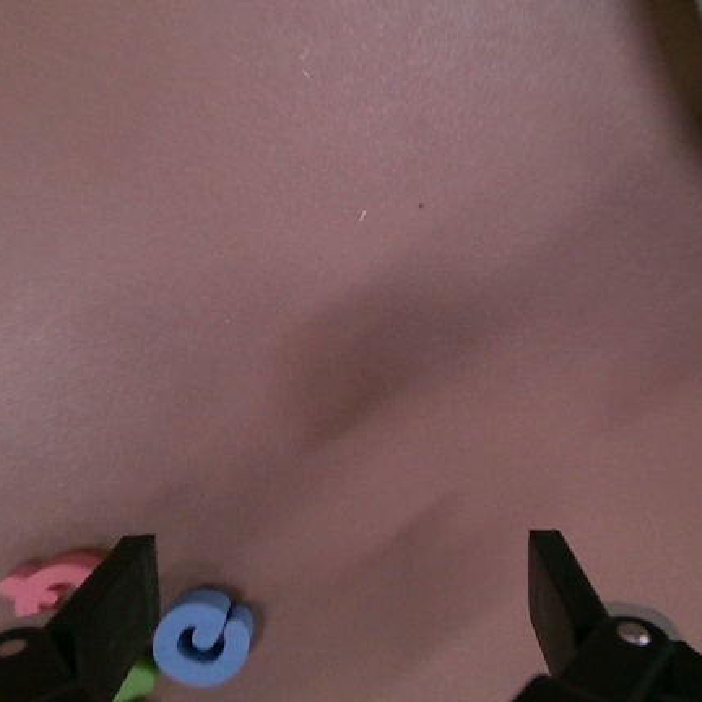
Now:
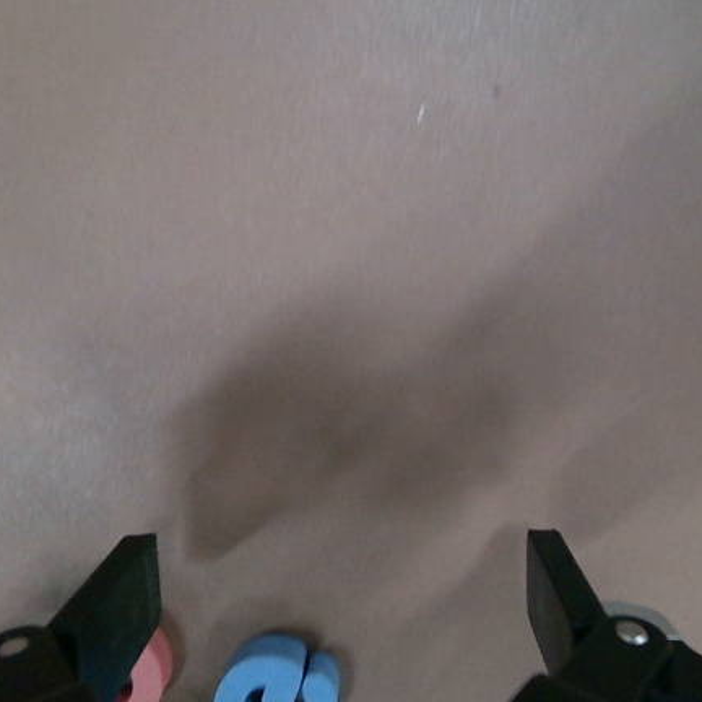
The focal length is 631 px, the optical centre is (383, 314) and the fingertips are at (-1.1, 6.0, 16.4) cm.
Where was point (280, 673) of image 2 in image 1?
[208, 617]
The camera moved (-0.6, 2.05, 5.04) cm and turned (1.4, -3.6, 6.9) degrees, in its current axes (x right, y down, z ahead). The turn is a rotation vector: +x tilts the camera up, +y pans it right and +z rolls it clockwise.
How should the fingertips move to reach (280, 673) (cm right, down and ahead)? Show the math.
Same point in image 1: (208, 617)
Lens distortion: small
Corrected for the turn = (208, 617) rotated by (-1.4, 3.6, -6.9) degrees = (286, 648)
Shift in y = 648 − 673 = -25 px
Pixels from centre = 648 − 314 = 334 px
Depth = (focal length × move down − pixels from centre × move ahead) ÷ shift = (631 × 2.05 − 334 × 5.04) ÷ (-25) = (1293.55 − 1683.36) ÷ (-25) = -389.81 ÷ (-25) = 15.6 cm
Right of the camera = (x − centre x) × depth ÷ focal length = (280 − 383) × 15.6 ÷ 631 = -2.5 cm
Down from the camera = (y − centre y) × depth ÷ focal length = (673 − 314) × 15.6 ÷ 631 = 8.9 cm
From the fingertips = (right, down, depth) − fingertips = (-2.5, 8.9, 15.6) − (-1.1, 6.0, 16.4) = (-1.4, 2.9, -0.8) cm
If I closed now, would that point be between the fingertips? no
